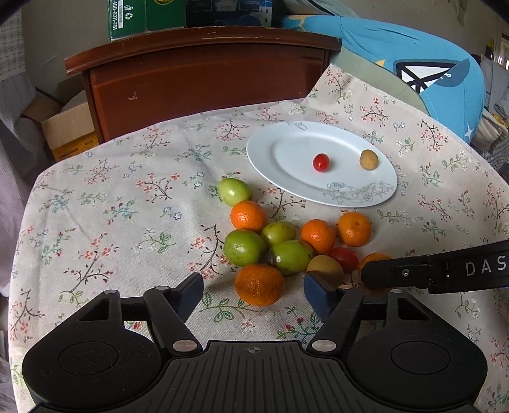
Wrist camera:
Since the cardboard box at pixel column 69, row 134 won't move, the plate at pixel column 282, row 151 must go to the left in the image to meet it.
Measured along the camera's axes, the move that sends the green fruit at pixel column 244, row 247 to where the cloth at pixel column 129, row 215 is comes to 4.8 inches to the left, 1.0 inches up and 1.9 inches forward.
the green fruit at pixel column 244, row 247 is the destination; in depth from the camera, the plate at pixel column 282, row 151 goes closer
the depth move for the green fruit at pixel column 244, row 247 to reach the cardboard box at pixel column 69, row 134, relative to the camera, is farther
